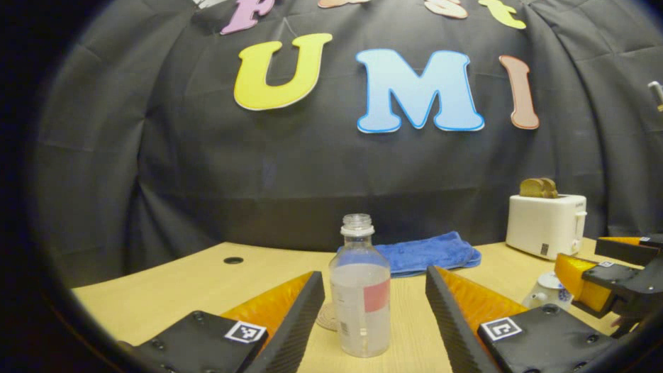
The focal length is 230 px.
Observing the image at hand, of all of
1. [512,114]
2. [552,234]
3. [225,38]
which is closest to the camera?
[552,234]

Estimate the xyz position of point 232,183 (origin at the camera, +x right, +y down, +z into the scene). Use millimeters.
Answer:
(-324, -8, 693)

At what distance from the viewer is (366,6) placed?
1.957 ft

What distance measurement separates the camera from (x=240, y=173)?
26.99 inches

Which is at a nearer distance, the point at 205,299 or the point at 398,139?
the point at 205,299

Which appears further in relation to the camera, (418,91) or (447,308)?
(418,91)

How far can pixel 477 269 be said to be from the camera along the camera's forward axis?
0.41 metres

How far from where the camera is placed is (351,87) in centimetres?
61.1

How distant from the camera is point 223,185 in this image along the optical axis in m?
0.70

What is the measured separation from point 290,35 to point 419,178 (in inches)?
28.83

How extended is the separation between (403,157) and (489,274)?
40.7 cm

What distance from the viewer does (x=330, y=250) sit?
652mm

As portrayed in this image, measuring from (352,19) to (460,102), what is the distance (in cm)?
52.2

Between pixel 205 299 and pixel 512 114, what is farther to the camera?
pixel 512 114

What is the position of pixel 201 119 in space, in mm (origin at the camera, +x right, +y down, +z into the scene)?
(-497, -267, 711)

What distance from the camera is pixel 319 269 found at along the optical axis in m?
0.53

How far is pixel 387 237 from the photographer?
61.0 cm

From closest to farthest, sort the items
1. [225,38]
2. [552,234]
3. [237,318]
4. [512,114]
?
[237,318] < [552,234] < [512,114] < [225,38]

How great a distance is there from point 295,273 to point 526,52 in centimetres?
118.0

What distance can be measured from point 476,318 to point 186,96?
1051mm

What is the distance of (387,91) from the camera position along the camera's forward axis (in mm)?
585

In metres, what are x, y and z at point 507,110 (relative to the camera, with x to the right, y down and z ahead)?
(0.549, -0.274, 0.519)

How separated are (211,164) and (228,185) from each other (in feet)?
0.36
